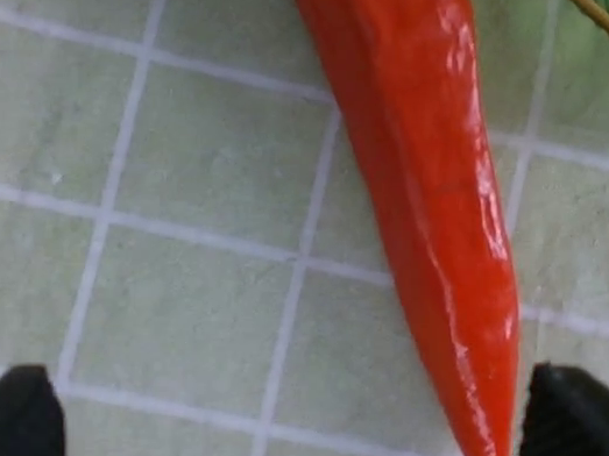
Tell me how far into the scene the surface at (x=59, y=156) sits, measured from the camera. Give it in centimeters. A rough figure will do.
Roughly 24 centimeters.
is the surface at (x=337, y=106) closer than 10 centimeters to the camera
No.
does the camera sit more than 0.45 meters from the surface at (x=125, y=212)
No.
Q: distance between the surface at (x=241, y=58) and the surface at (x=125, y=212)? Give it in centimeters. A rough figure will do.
Roughly 5 centimeters.
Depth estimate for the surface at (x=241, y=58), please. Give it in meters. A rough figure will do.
Roughly 0.25 meters.
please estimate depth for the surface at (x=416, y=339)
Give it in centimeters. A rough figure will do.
Roughly 24 centimeters.
